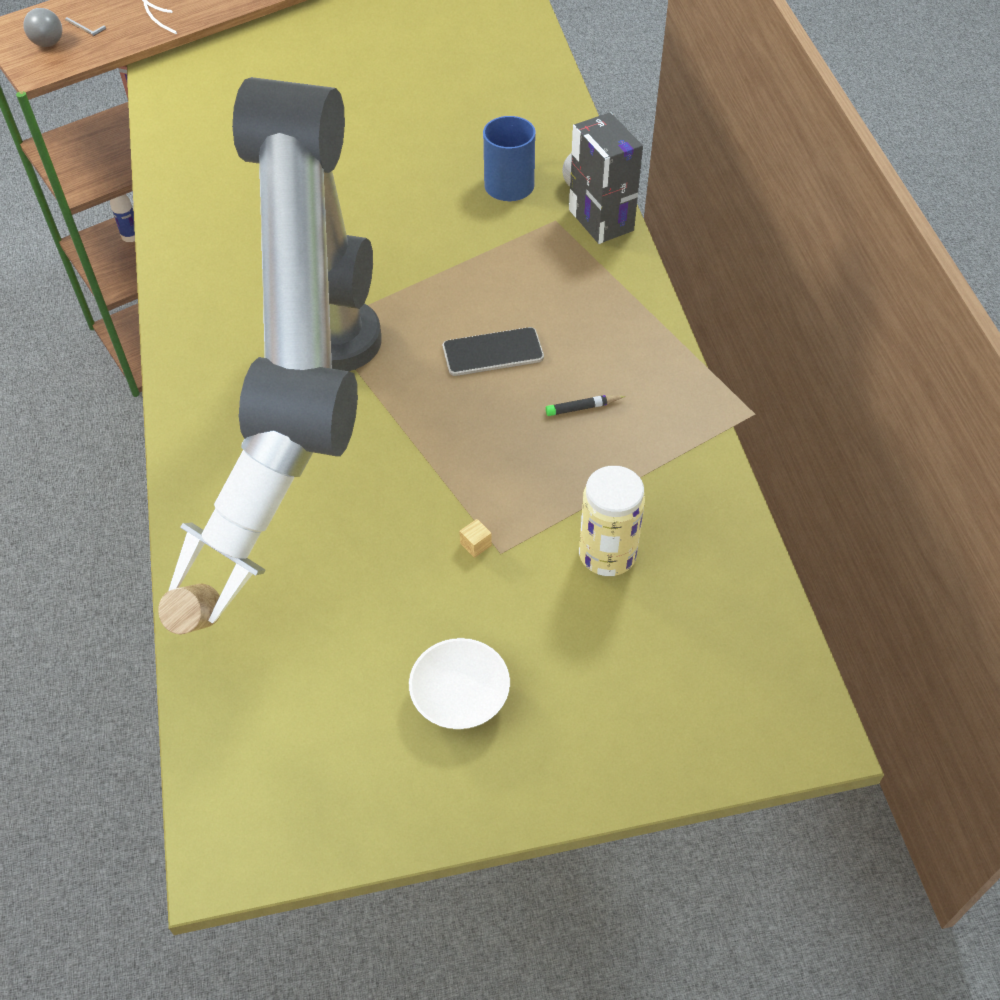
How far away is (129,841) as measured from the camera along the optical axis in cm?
212.4

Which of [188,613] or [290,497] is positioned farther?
[290,497]

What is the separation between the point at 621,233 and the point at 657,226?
1071 mm

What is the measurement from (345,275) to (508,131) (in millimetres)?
511

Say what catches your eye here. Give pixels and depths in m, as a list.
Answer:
- box (604,177): 1.801 m
- jar (611,520): 1.431 m

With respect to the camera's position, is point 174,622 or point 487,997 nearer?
point 174,622

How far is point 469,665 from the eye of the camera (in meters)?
1.449

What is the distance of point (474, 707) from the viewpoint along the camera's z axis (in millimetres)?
1420

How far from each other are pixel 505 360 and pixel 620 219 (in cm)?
33.4

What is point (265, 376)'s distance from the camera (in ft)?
4.299

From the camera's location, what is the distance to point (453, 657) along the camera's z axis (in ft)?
4.752

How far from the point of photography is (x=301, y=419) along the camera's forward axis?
4.263 feet

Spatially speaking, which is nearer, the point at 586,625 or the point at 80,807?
the point at 586,625

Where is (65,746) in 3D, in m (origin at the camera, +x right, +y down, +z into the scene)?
(-0.815, 0.462, 2.234)

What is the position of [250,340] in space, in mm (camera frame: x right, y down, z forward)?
(-374, -239, 1788)

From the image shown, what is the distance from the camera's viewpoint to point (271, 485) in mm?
1332

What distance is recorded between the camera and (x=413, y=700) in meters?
1.392

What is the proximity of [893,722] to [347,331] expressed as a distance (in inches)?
45.44
